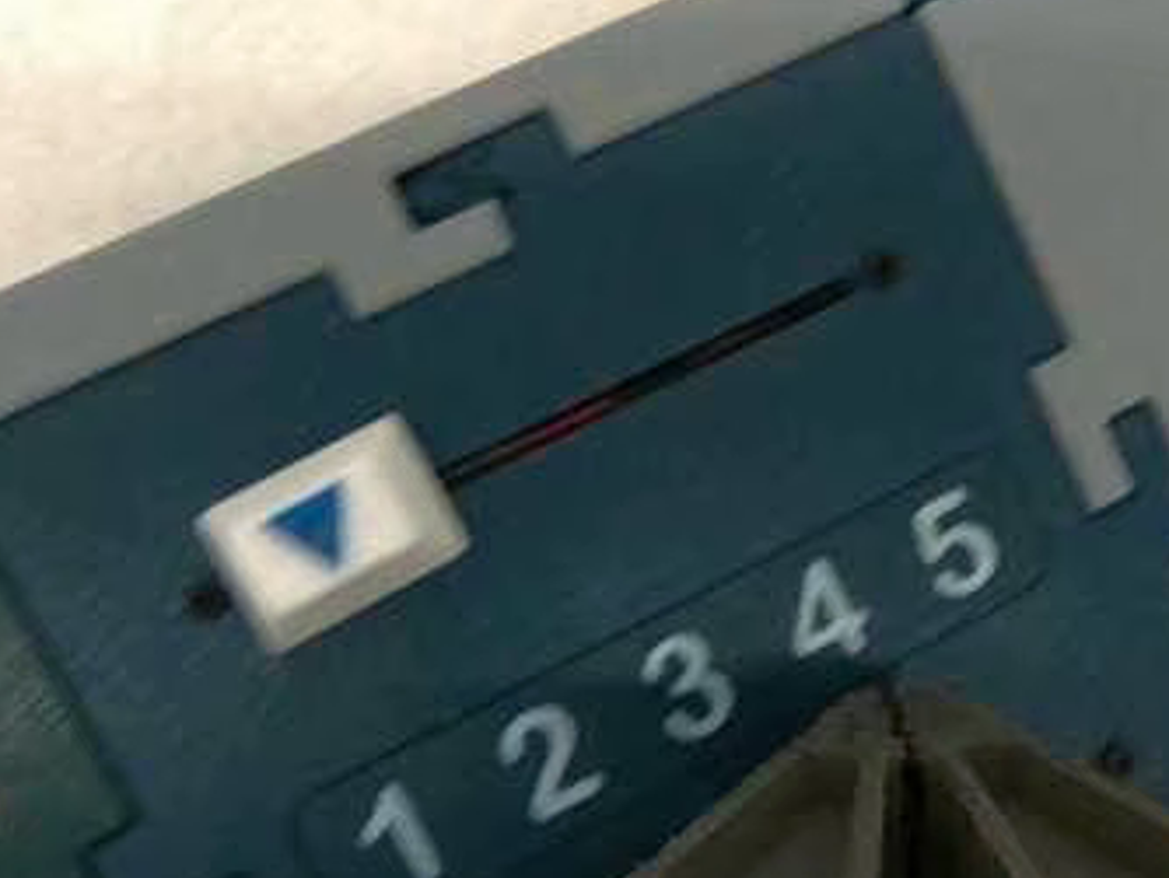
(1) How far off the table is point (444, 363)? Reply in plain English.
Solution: Its height is 8.9 cm.
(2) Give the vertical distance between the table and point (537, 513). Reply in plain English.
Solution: Its height is 8.9 cm.
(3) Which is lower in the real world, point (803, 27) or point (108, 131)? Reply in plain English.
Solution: Point (108, 131) is lower.
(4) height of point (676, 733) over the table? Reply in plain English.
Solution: Its height is 8.9 cm.
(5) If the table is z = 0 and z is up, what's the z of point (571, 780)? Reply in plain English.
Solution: It's 8.9 cm up.
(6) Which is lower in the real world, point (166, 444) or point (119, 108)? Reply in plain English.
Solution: It's point (119, 108).
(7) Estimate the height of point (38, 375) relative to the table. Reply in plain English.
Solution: Its height is 8.9 cm.
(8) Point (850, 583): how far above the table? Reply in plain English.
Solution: Its height is 8.9 cm.
